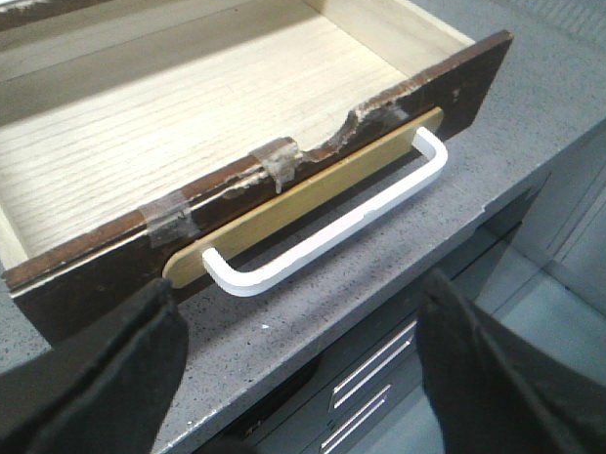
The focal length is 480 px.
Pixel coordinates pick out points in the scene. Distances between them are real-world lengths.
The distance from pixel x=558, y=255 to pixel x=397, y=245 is 1.05 m.
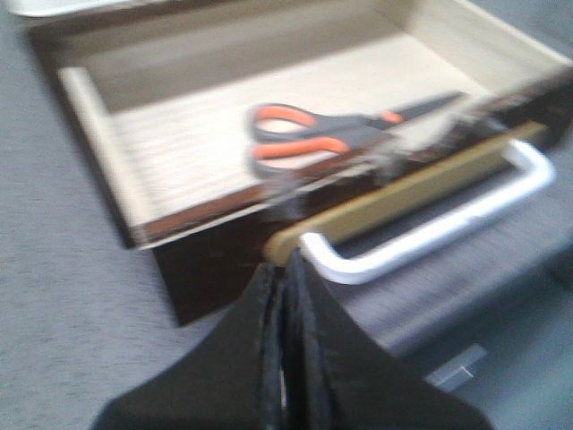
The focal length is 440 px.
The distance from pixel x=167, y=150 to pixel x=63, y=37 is 0.09 m.
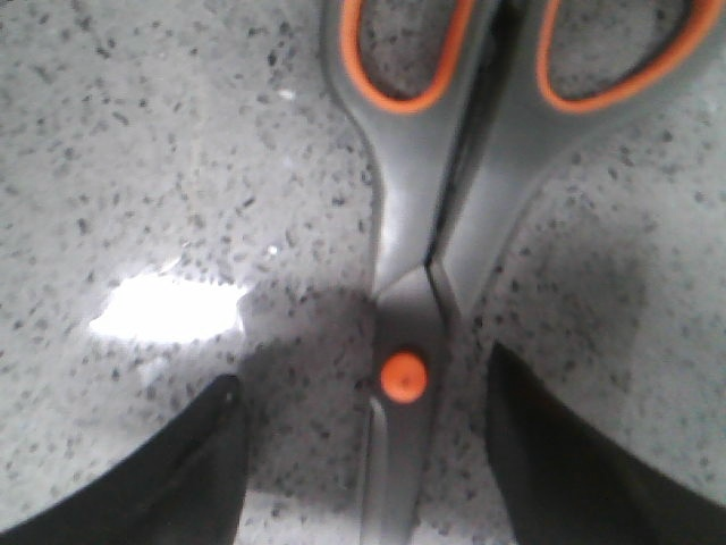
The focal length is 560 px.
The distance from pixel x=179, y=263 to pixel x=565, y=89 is 0.09 m.
